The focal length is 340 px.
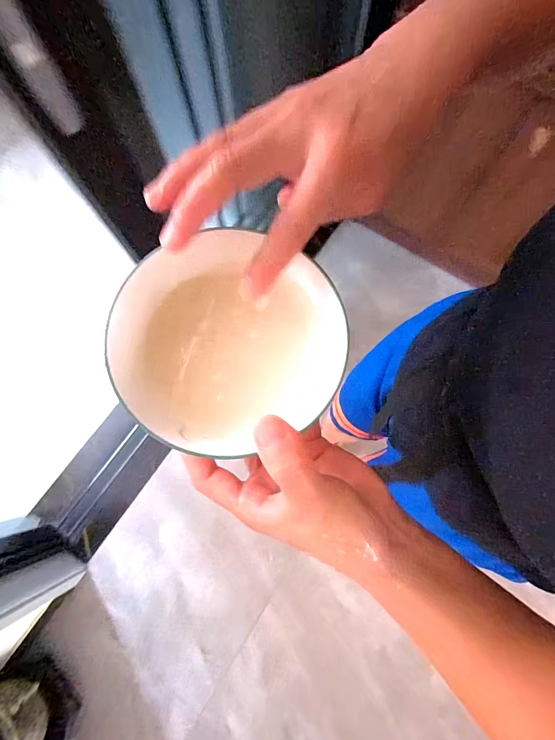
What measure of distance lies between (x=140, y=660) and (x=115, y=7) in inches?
61.36

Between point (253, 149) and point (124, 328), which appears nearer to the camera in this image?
point (253, 149)

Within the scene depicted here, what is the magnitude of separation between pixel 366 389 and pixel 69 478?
1206 mm

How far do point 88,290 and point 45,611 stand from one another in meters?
1.22

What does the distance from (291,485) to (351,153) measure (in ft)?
0.51

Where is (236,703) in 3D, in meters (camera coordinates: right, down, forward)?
(-0.125, 1.020, 1.061)

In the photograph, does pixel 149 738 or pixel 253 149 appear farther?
pixel 149 738

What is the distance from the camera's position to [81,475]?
130.3cm

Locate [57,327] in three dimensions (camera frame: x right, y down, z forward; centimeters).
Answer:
(-108.8, -21.2, 168.0)

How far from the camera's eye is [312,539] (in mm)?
182

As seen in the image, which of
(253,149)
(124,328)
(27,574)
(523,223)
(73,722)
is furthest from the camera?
(73,722)

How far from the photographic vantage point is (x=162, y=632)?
1.09 metres

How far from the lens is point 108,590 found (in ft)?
3.66

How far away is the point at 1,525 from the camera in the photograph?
41.84 inches

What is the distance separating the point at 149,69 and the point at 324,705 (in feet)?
5.36

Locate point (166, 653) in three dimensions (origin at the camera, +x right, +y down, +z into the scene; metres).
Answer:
(-0.349, 0.886, 1.084)

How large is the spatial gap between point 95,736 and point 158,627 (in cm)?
42.0

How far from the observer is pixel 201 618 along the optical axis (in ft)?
3.59

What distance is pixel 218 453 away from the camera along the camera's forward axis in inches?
6.84

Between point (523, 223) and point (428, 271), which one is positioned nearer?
point (523, 223)

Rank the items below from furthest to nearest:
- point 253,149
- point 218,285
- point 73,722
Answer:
point 73,722 > point 218,285 > point 253,149

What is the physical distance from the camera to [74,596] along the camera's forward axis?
4.024ft

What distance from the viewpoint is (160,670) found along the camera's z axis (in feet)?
3.55
